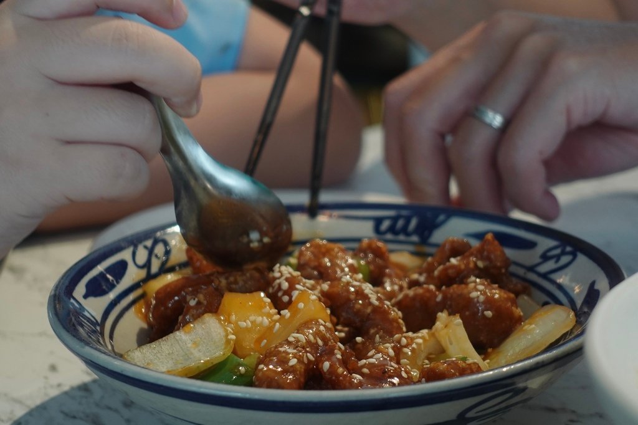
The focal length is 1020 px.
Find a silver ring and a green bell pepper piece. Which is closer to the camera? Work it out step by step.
Silver ring: pixel (489, 116), depth ≈ 54.9 cm
Green bell pepper piece: pixel (232, 371), depth ≈ 36.2 cm
Compare the depths: 36.2 < 54.9
Closer: green bell pepper piece
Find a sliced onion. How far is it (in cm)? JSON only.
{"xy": [187, 348], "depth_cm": 36.2}
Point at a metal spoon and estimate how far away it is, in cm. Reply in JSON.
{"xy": [220, 203], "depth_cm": 42.0}
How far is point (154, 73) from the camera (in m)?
0.387
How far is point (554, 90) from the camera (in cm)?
51.3
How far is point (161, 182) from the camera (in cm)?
65.8
